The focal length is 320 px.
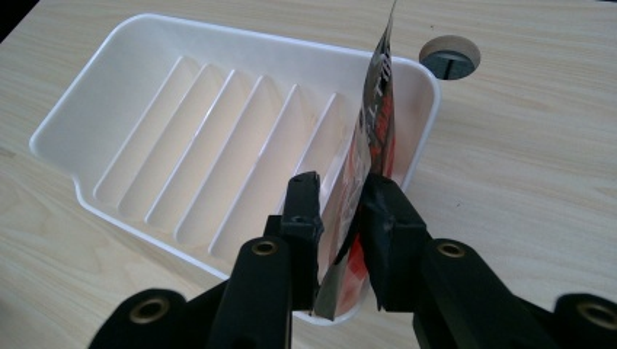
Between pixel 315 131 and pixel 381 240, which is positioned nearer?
pixel 381 240

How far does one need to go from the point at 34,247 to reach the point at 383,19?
1.263ft

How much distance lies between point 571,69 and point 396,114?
165 millimetres

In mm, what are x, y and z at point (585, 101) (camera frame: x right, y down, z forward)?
(204, -55, 230)

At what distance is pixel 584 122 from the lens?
22.4 cm

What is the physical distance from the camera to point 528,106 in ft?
0.779

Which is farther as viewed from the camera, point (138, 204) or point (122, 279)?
point (122, 279)

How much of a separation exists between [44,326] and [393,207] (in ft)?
1.018

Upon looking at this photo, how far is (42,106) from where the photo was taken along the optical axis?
0.356m

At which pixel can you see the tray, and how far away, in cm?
[181, 137], 22.7 cm

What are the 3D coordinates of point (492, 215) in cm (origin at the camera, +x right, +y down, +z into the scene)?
(12.6, 2.8, 21.4)

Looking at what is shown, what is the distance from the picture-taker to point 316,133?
7.79 inches

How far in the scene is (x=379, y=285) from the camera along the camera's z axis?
0.080 metres

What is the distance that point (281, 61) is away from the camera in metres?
0.206

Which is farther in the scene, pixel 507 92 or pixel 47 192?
pixel 47 192

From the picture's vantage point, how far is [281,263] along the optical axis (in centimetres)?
6.7

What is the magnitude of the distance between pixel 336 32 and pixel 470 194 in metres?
0.194

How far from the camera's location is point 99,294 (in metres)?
0.252
